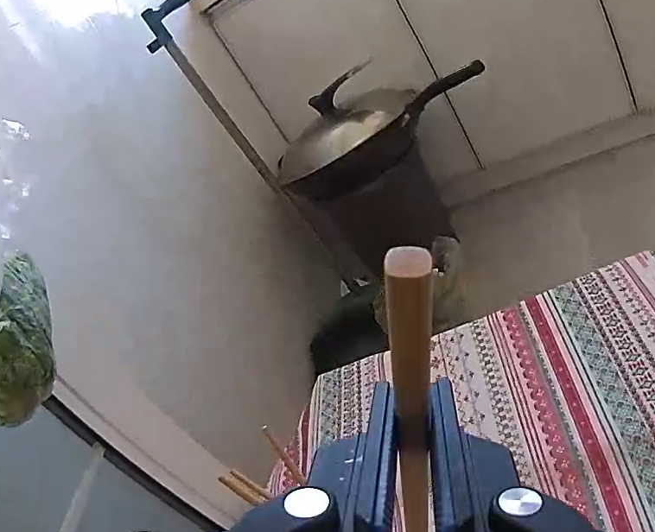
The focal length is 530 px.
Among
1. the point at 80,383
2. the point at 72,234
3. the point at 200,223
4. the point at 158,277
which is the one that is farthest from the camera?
the point at 200,223

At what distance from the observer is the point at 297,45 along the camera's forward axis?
114.5cm

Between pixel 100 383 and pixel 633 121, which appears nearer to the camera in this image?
pixel 100 383

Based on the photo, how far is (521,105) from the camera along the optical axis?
112.5 cm

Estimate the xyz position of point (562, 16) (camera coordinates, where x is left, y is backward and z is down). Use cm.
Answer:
(-48.5, -96.9, -54.1)

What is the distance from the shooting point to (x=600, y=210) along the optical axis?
103.2 centimetres

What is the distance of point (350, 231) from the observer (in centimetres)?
110.5

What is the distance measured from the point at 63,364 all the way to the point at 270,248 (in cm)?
65.0

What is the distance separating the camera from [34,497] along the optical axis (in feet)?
1.38

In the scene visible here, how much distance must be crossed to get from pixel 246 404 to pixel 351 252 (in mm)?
439

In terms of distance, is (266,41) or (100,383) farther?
(266,41)

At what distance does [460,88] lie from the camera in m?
1.13

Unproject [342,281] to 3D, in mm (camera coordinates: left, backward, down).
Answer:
(-37, -1324, 37)

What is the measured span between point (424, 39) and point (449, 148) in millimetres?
280

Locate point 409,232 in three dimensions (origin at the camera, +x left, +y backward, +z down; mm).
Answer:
(-168, -1091, -69)

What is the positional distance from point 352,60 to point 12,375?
3.292ft

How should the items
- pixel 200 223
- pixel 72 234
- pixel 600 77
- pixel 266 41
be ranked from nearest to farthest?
pixel 72 234
pixel 200 223
pixel 600 77
pixel 266 41

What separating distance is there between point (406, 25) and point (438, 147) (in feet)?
1.02

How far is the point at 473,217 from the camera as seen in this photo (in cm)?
128.3

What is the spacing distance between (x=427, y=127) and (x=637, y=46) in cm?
53.2

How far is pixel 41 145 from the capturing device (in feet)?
2.18

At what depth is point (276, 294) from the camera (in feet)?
3.54
